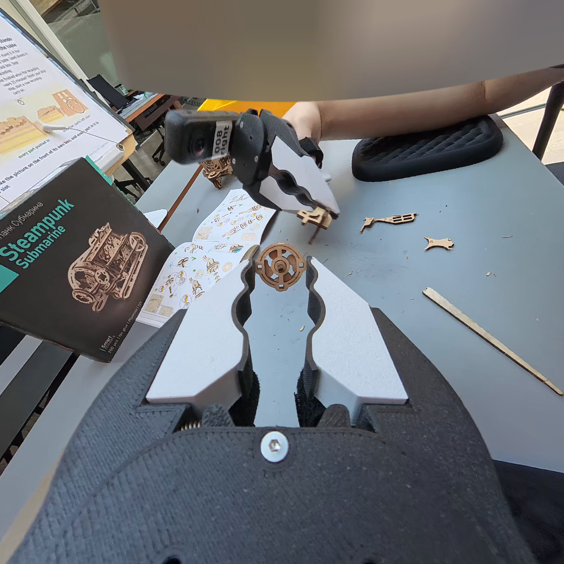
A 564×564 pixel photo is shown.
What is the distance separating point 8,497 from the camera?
23.7cm

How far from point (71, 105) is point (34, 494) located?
51.7 centimetres

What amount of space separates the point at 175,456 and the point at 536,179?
1.283 ft

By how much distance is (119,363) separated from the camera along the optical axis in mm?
298

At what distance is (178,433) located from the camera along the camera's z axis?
0.172 feet

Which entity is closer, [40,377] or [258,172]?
[258,172]

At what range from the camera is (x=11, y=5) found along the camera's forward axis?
10.626 feet

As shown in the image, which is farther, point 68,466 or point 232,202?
point 232,202

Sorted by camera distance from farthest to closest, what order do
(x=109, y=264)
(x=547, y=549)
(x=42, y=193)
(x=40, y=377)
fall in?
(x=40, y=377)
(x=109, y=264)
(x=42, y=193)
(x=547, y=549)

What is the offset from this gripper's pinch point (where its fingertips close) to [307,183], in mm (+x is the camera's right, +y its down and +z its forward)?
(26, -83, 80)

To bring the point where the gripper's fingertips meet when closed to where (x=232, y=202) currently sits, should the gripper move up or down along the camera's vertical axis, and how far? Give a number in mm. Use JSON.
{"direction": "up", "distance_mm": 136}

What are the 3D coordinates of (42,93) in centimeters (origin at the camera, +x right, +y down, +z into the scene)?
(-36.0, -28.3, 35.5)

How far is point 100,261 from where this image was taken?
11.58 inches

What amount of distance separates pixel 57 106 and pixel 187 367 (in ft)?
1.734

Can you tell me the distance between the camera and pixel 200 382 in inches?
2.64

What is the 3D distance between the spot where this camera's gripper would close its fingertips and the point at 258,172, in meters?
0.167

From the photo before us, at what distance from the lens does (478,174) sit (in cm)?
28.8

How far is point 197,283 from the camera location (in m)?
0.321

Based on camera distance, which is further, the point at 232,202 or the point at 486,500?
the point at 232,202

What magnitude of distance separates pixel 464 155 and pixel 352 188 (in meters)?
0.137

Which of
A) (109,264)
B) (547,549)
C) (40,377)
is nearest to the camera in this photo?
(547,549)

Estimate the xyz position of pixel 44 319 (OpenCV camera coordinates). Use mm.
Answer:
(-244, 39, 243)

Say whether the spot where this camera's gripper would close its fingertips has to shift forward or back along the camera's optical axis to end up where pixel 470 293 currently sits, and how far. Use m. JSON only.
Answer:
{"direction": "forward", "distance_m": 0.055}

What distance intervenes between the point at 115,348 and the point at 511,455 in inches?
15.54

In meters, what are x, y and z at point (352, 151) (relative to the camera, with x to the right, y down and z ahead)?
(0.125, -0.231, 0.418)

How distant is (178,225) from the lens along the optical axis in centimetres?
46.7

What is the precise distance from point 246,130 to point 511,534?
12.51 inches
